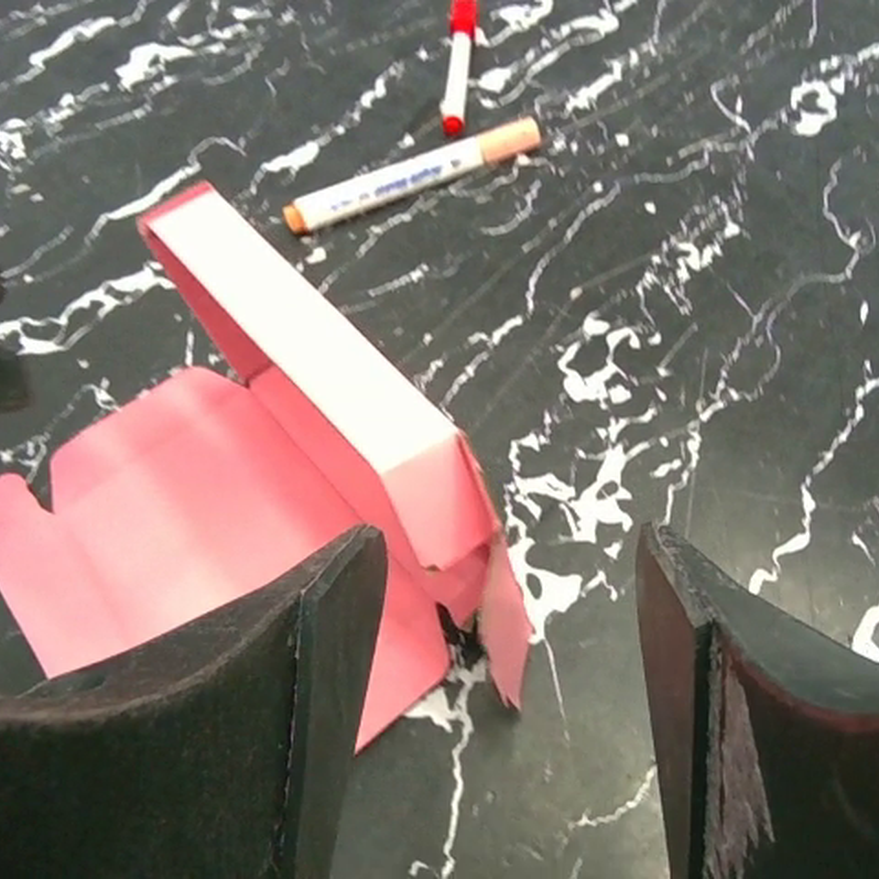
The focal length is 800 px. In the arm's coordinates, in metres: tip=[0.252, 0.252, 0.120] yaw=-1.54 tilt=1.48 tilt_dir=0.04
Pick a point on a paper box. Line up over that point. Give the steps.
Paper box: at (229, 471)
Where the gripper would land: (532, 708)
Gap right in the image ~ -0.107 m
Gap up in the image ~ 0.083 m
Image right, in the arm's axes = (cos(yaw), sin(yaw)) = (cos(-1.54), sin(-1.54)) = (0.031, -1.000)
Image up, in the arm's axes = (-sin(yaw), cos(yaw)) = (1.000, 0.031)
Move = gap right * image right + gap up * image up = -0.107 * (0.031, -1.000) + 0.083 * (1.000, 0.031) = (0.080, 0.110) m
Goal = tip + move = (0.252, 0.252) + (0.080, 0.110) = (0.332, 0.362) m
Length of the move = sqrt(0.080**2 + 0.110**2) = 0.136 m
Lined up before moving (within 0.02 m)? 0.136 >= 0.02, so no
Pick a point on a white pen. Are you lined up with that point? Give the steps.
White pen: at (429, 169)
Where the gripper would land: (532, 708)
Gap right in the image ~ -0.046 m
Gap up in the image ~ 0.234 m
Image right, in the arm's axes = (cos(yaw), sin(yaw)) = (cos(-1.54), sin(-1.54)) = (0.031, -1.000)
Image up, in the arm's axes = (-sin(yaw), cos(yaw)) = (1.000, 0.031)
Move = gap right * image right + gap up * image up = -0.046 * (0.031, -1.000) + 0.234 * (1.000, 0.031) = (0.233, 0.053) m
Goal = tip + move = (0.252, 0.252) + (0.233, 0.053) = (0.485, 0.305) m
Length of the move = sqrt(0.233**2 + 0.053**2) = 0.239 m
Lined up (within 0.02 m)? 0.239 >= 0.02, so no
